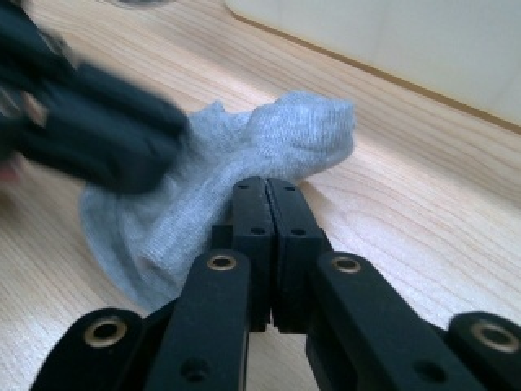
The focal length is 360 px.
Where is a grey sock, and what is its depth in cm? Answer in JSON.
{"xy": [215, 186], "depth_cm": 8.7}
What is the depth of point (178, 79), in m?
0.193
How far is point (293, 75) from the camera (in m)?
0.188
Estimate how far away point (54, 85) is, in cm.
10.7
